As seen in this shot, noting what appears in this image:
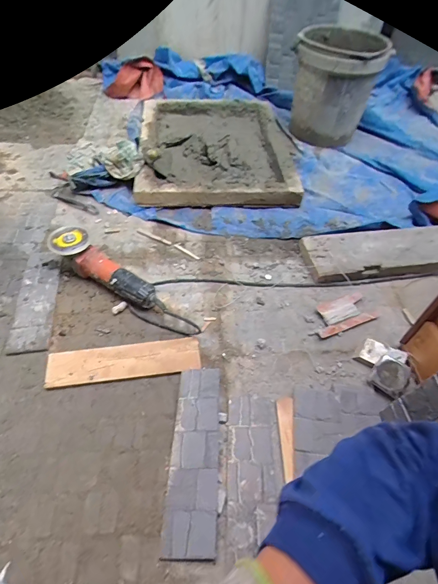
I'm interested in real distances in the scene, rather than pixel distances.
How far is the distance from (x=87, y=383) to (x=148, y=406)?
127 mm

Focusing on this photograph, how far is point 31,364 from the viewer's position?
69.2cm

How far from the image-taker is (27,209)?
100.2 cm

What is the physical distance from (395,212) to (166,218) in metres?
0.69

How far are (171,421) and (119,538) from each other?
0.18 m

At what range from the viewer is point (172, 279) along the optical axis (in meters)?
0.86

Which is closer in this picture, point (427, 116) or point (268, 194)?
point (268, 194)

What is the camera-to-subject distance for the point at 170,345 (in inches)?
28.78

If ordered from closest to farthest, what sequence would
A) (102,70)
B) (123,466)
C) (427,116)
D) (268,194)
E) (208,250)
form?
(123,466) < (208,250) < (268,194) < (427,116) < (102,70)

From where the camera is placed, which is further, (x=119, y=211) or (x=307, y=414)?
(x=119, y=211)

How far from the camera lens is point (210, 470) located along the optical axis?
0.58 metres

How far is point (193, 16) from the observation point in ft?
4.87

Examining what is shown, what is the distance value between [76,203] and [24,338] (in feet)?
1.51

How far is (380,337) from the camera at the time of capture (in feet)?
2.62

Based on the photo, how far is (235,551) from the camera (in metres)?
0.52

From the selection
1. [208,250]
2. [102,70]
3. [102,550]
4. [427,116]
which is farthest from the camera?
[102,70]

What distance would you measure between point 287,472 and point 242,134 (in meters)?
1.09

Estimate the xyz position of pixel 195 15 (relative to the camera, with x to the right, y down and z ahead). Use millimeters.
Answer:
(-101, -1162, 1483)

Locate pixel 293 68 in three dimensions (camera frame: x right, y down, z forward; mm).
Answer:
(317, -952, 1499)

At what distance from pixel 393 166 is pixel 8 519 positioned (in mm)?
1401

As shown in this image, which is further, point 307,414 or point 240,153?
point 240,153

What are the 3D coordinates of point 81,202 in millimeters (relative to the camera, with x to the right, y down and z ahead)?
(-399, -259, 1024)

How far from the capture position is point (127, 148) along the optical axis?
105.5cm
